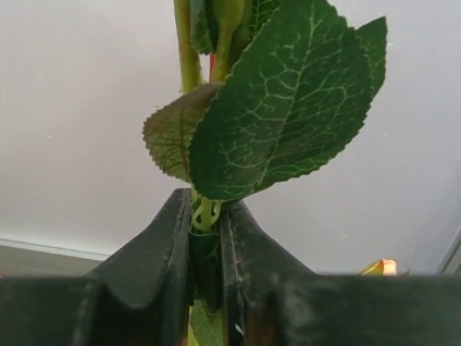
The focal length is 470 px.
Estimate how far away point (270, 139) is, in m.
0.096
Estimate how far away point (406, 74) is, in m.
0.655
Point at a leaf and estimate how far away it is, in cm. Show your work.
Pixel: (284, 118)
Edge pixels: (219, 201), (349, 27)
Size in the image = √((349 - 219)² + (201 - 27)²) = 217 px
Real size ≈ 4.5 cm
Depth = focal length · real size / size in the image = 470 · 4.5 / 217 = 9.7 cm
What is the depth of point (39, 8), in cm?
64.0
